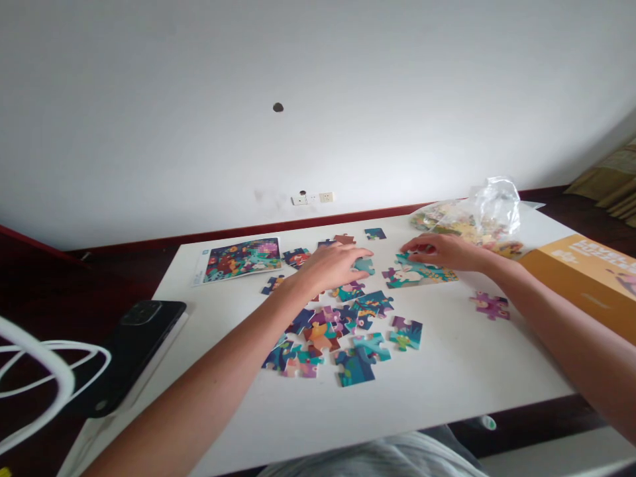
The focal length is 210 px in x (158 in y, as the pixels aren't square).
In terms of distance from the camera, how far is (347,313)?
329mm

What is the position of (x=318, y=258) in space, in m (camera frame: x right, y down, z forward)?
(0.001, 0.042, 0.326)

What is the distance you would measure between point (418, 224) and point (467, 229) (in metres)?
0.104

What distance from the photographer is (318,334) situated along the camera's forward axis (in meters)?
0.311

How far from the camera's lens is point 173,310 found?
13.57 inches

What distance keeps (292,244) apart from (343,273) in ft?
0.631

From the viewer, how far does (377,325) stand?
1.023ft

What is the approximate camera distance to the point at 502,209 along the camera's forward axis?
1.337ft

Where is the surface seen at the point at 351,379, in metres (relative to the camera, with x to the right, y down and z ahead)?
(0.044, 0.243, 0.265)

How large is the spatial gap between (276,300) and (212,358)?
0.328 ft

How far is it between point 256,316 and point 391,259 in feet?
0.910

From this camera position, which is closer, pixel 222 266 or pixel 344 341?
pixel 344 341

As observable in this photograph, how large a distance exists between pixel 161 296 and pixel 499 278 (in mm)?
585

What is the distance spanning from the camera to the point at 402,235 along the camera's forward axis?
18.20 inches

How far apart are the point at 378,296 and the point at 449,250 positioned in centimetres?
15.8

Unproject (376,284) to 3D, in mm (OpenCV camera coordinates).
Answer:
(109, 111, 368)

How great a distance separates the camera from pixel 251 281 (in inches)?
16.27

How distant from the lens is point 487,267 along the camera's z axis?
0.939ft

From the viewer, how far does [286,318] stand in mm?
271

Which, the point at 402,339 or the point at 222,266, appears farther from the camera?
the point at 222,266
